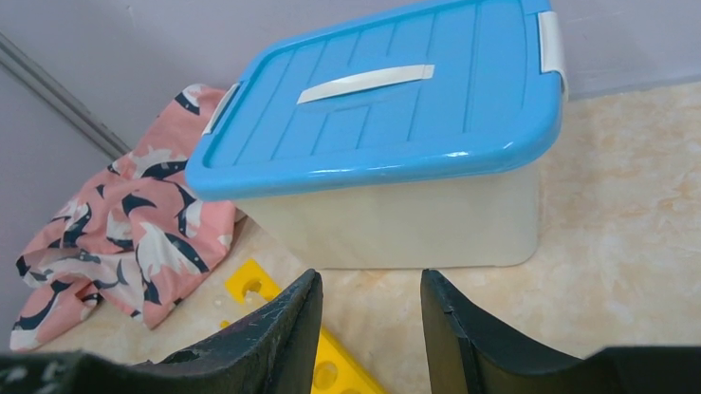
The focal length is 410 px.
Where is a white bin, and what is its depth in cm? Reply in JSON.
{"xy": [382, 129], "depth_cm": 32.3}
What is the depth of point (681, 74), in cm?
50.0
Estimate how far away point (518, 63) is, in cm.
31.6
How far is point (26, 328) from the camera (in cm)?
58.7
